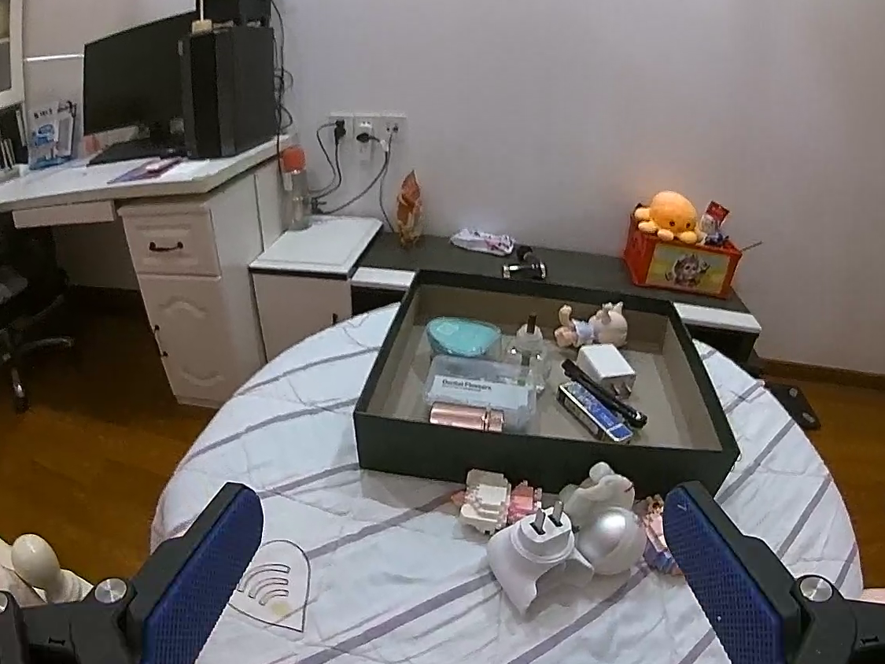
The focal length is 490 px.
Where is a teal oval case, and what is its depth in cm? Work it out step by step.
Pixel: (462, 337)
Opposite edges: (426, 333), (496, 342)
Apparent size = sqrt((496 - 426)**2 + (342 - 333)**2) = 71 px
Physical size ~ 6.5 cm
Distance = focal length * physical size / apparent size = 490 * 6.5 / 71 = 44.9 cm
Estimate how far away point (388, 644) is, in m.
0.235
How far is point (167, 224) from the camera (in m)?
1.029
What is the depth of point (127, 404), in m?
1.334
